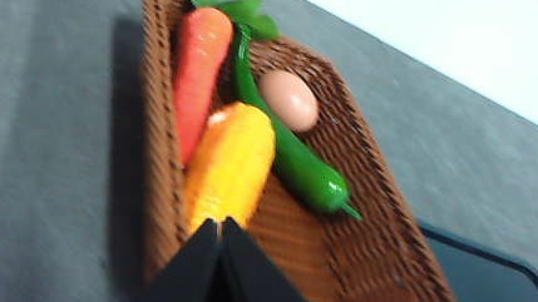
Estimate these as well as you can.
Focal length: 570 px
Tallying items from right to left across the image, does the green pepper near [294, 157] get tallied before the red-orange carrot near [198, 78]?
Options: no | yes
yes
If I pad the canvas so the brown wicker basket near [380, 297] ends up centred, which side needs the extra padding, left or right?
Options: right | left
right
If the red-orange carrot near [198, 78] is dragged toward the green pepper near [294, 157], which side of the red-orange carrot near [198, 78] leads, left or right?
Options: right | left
right
